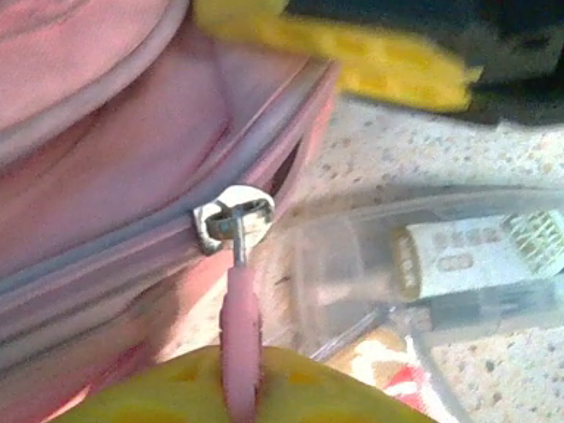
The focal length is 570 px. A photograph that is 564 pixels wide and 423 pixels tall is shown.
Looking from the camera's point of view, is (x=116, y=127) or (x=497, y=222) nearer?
(x=116, y=127)

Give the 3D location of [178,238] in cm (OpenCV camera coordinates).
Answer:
(-2.1, 0.5, 11.6)

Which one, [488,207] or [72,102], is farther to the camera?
[488,207]

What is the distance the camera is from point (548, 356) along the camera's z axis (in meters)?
0.214

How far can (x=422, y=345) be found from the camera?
0.172 metres

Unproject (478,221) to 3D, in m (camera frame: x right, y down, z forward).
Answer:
(0.063, 0.003, 0.189)

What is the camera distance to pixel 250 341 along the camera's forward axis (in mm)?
84

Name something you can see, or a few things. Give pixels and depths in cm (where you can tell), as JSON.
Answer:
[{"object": "clear plastic packet", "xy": [470, 262]}, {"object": "metal slider", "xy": [232, 218], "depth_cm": 10.9}]

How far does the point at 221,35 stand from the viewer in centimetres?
12.8

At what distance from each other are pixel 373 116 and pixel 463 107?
78 millimetres

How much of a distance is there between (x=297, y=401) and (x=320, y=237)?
105mm

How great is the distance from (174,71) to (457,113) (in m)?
0.069

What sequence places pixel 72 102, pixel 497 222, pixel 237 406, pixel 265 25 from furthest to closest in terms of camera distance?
pixel 497 222 > pixel 72 102 > pixel 265 25 > pixel 237 406

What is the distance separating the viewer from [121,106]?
0.141m

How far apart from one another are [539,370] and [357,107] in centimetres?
11.3

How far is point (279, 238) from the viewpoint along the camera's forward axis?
0.592ft

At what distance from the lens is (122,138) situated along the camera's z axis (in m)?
0.138

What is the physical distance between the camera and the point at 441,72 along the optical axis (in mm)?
107
